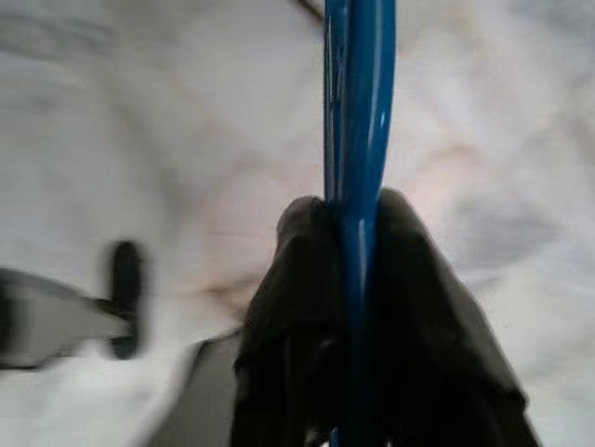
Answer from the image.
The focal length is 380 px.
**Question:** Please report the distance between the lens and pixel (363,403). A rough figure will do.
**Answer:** 6 centimetres

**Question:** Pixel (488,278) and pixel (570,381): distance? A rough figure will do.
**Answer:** 27 centimetres

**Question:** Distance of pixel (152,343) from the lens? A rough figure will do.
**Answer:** 62 centimetres

